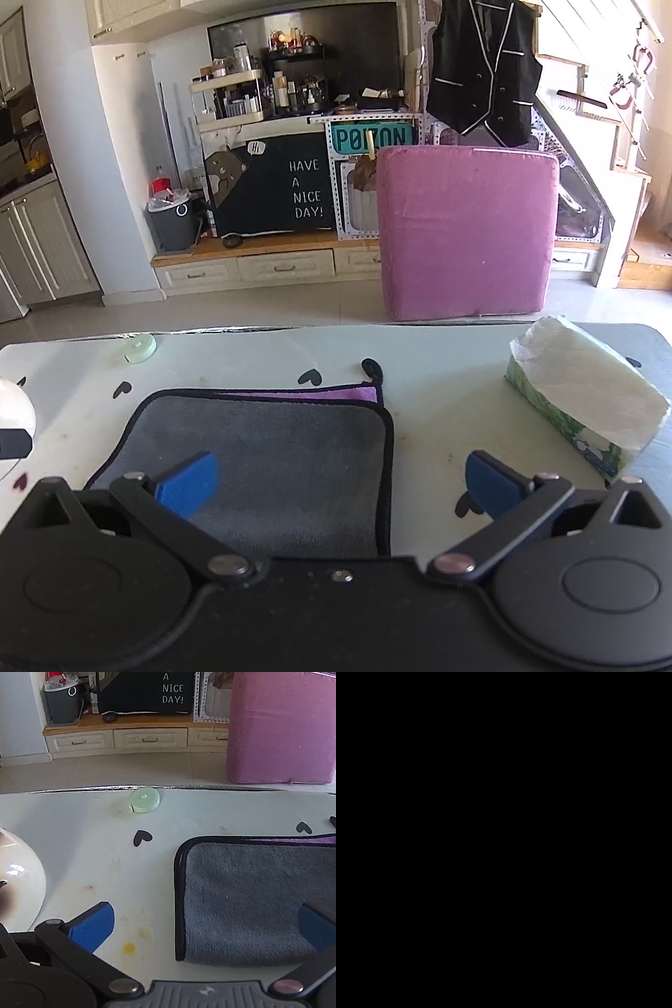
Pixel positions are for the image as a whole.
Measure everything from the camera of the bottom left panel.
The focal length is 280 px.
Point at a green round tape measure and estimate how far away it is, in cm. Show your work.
Location: (144, 801)
Edge pixels: (128, 802), (160, 798)
Apparent span = sqrt((160 - 128)^2 + (802 - 798)^2) = 32 px
Physical span: about 5.1 cm
Distance = focal length * physical span / apparent span = 280 * 5.1 / 32 = 44.6 cm
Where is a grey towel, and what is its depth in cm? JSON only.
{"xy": [281, 896], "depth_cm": 34.2}
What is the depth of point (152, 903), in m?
0.332
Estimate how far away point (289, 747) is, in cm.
152.1
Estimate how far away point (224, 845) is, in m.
0.389
